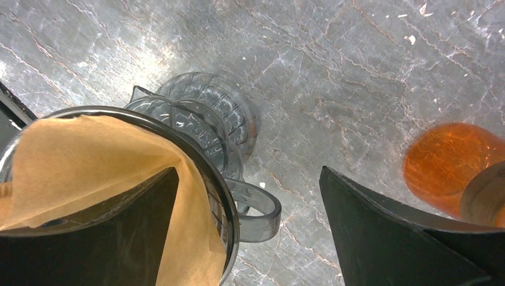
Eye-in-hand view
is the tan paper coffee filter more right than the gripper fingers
nope
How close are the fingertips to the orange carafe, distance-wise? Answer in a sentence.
The orange carafe sits 0.237 meters from the gripper's fingertips.
